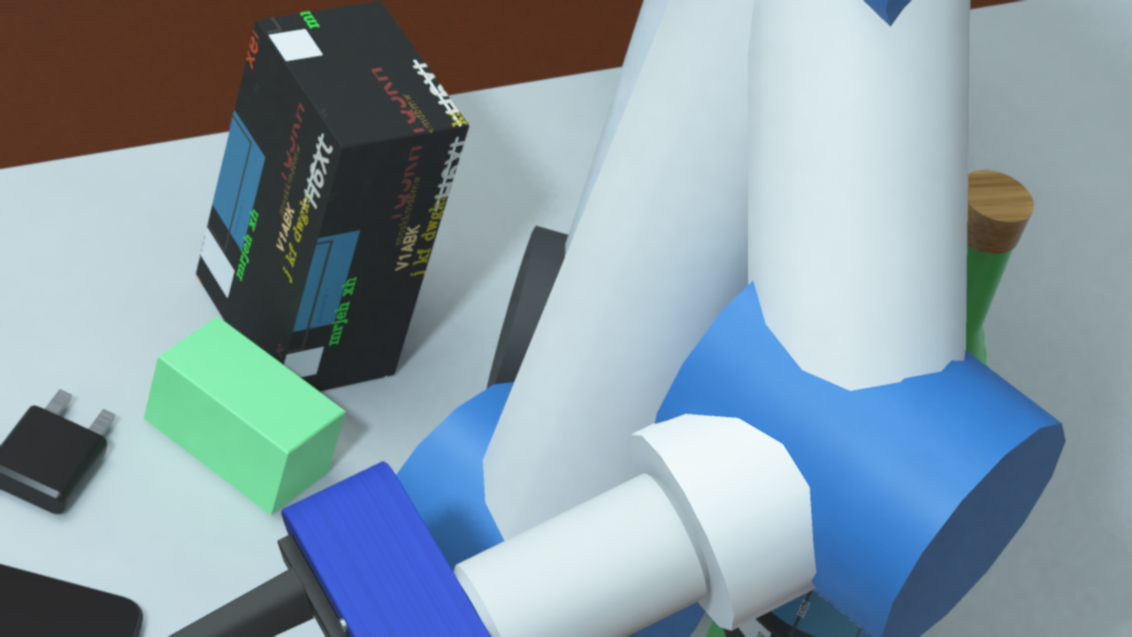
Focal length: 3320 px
[request] Can you tell if the box at pixel (330, 193) is closer to the camera than pixel (652, 218)? Answer in JSON.
[reply] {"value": false}
[request] Say the depth of the charger at pixel (51, 455). Give it in cm. No need to be exact. Answer in JSON.
[reply] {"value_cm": 147}
[request] In this picture, how far from the camera is pixel (507, 291)? Give it in cm. No need to be exact. Answer in JSON.
[reply] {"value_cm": 164}
